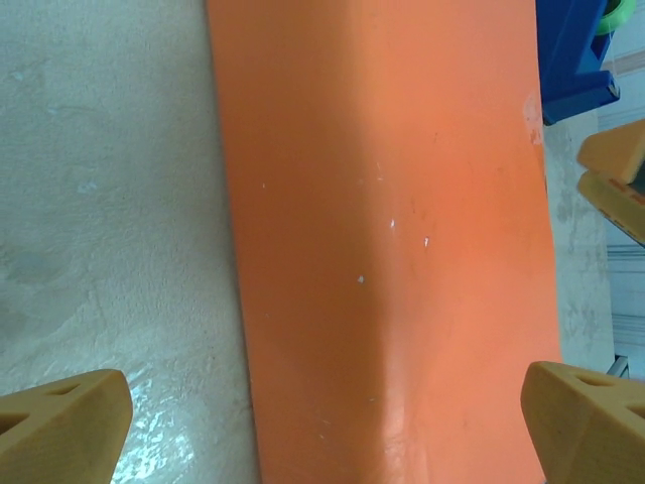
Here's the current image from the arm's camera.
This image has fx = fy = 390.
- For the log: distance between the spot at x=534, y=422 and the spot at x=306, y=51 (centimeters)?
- Roughly 11.4 cm in a straight line.
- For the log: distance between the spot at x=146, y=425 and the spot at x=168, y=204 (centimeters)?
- Roughly 7.7 cm in a straight line.
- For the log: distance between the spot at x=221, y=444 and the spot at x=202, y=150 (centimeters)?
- Roughly 11.5 cm in a straight line.
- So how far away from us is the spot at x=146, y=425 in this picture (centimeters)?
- The spot at x=146, y=425 sits about 13.4 cm away.
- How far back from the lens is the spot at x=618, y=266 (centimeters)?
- Around 63.5 cm.
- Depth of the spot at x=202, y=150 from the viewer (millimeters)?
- Approximately 152 mm.
